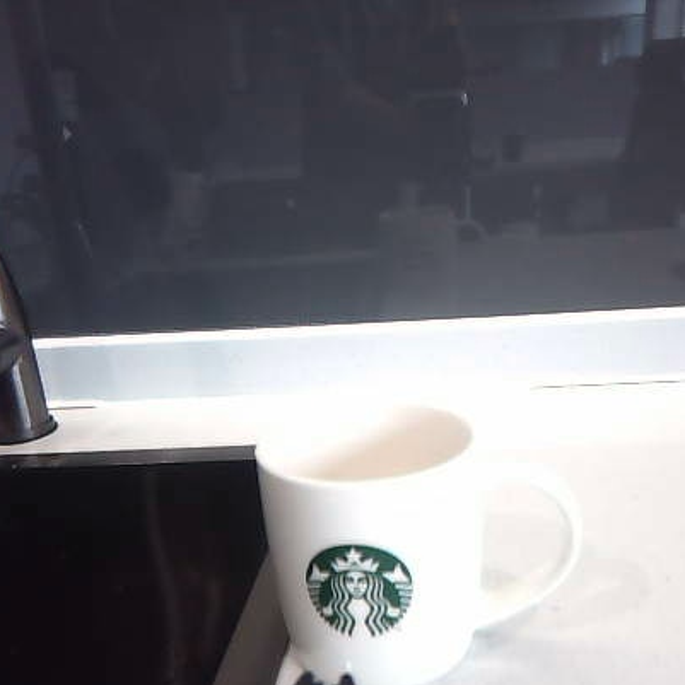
The mug — depth (centimeters)? Tell me briefly. Answer: Its depth is about 26.0 cm.
How much is the width of the mug (centimeters)? Tell me briefly. Answer: Close to 11.7 cm.
